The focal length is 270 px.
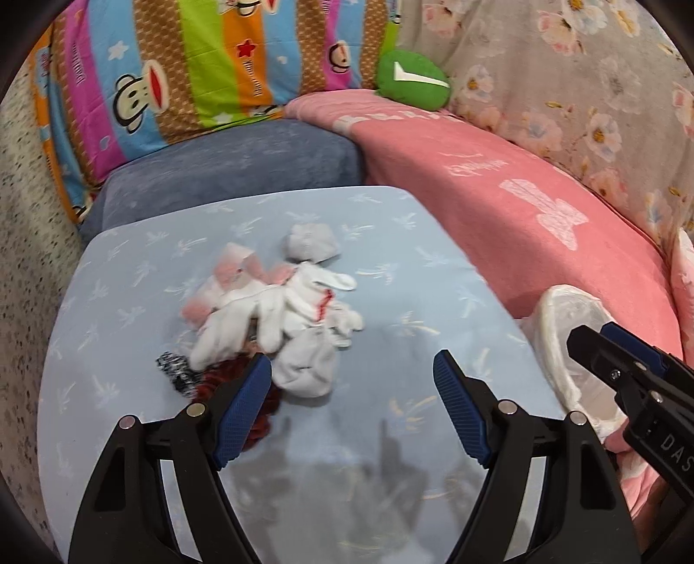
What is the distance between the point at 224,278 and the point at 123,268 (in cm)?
22.7

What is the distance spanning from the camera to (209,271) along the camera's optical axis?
0.992ft

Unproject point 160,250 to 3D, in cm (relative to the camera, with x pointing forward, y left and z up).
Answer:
(32.0, 28.7, 5.0)

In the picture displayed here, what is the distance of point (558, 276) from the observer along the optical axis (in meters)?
0.37

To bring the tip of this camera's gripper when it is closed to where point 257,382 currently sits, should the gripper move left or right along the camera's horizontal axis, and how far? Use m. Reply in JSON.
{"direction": "left", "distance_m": 0.038}

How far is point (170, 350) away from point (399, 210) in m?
0.39

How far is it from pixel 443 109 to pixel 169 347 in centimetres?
131.9

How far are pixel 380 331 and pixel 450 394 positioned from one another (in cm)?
18.1

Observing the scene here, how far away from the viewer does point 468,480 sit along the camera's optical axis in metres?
0.17

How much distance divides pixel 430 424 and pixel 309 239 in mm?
229

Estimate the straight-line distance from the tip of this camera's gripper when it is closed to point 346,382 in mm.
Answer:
117

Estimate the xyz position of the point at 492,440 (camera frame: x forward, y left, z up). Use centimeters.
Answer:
(6.2, -4.2, -4.7)

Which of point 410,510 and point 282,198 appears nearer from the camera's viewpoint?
point 410,510

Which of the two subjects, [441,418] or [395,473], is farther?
[441,418]

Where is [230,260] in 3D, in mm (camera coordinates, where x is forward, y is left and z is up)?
(244, 121, 24)

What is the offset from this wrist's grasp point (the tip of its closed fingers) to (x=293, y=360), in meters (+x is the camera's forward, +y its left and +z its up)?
(0.060, 0.044, -0.022)

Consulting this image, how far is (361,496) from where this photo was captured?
165 millimetres

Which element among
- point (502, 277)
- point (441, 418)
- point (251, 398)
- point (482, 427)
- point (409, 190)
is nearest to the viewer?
point (482, 427)

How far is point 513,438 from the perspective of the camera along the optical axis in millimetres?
58

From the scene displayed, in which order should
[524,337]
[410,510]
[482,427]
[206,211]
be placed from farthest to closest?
[206,211], [524,337], [410,510], [482,427]

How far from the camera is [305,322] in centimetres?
25.4

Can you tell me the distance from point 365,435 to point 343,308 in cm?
12.9

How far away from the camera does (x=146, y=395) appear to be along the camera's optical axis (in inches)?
7.47

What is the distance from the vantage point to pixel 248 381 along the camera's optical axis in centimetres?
9.1

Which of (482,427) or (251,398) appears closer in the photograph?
(482,427)

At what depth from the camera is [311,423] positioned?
8.04 inches

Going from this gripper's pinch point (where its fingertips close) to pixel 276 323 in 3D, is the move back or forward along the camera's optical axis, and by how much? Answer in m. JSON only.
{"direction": "forward", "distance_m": 0.102}
